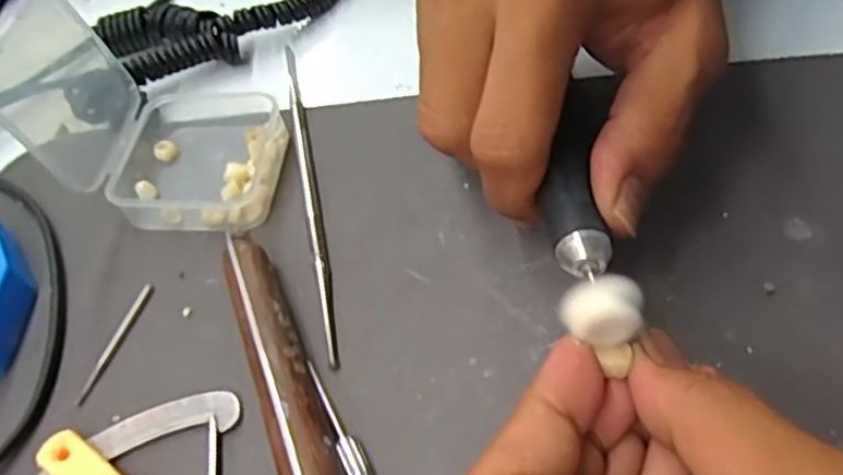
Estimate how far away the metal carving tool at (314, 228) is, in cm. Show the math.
Opposite edges: (288, 46), (337, 370)
Actual span across the view: about 12.3 cm
Span in pixels = sqrt((337 - 288)^2 + (370 - 46)^2) = 328 px
Focal length: about 700 px
Distance = focal length * actual span / span in pixels = 700 * 12.3 / 328 = 26.2 cm
